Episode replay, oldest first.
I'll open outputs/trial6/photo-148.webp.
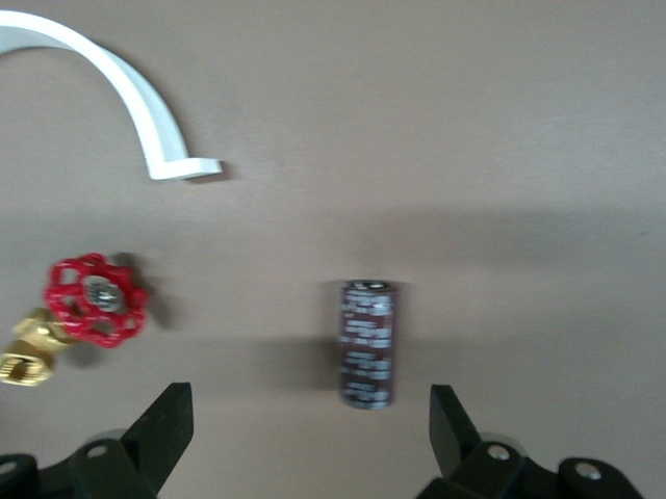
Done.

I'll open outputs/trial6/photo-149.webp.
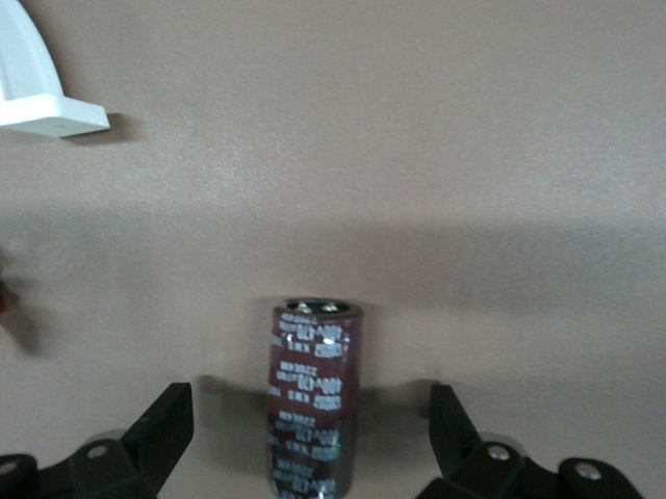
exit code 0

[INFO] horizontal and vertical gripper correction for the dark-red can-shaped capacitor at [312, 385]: 0 inches to the right; 1 inch up
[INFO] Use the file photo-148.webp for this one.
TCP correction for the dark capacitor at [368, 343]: 1 inch to the right; 1 inch up
